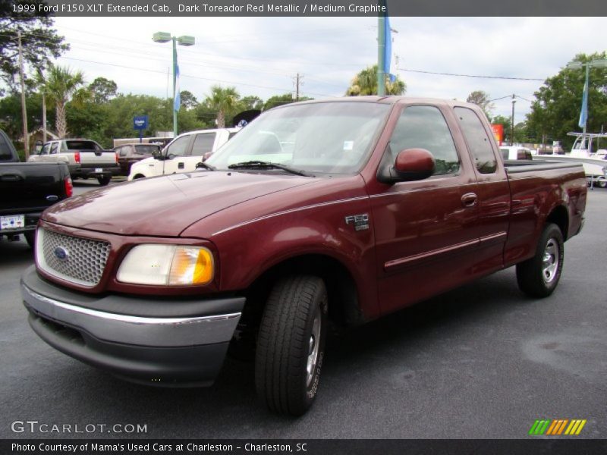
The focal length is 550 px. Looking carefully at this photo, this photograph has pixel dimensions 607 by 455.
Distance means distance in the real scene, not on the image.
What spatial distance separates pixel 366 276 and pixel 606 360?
1.89 m

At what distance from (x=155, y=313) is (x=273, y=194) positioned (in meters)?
0.87

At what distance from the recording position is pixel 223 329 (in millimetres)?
2453

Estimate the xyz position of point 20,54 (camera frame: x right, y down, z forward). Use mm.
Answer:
(-17098, -10488, 33188)

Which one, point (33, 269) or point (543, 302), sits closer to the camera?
point (33, 269)

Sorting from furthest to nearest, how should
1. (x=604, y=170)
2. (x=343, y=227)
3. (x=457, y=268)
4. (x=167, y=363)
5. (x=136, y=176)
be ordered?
1. (x=604, y=170)
2. (x=136, y=176)
3. (x=457, y=268)
4. (x=343, y=227)
5. (x=167, y=363)

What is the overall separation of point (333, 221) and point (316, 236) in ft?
0.57

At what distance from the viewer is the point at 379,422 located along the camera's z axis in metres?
2.86

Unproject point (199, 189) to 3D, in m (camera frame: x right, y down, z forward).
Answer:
(-0.58, -0.21, 3.03)

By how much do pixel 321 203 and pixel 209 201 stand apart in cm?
60

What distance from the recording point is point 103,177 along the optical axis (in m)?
20.5

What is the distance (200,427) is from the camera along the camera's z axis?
281 centimetres

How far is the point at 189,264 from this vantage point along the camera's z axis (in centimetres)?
245

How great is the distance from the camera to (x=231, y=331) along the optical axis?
8.11 ft

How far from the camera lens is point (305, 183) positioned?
306 centimetres

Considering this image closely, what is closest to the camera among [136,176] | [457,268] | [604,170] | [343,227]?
[343,227]

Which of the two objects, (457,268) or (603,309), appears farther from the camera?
(603,309)

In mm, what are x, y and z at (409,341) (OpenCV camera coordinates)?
(789, 851, 4090)

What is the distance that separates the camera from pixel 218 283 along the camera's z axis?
8.12 feet

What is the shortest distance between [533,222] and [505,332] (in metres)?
1.12

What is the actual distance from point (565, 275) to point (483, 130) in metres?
2.65

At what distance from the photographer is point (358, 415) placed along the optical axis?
2938mm

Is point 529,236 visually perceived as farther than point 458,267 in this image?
Yes
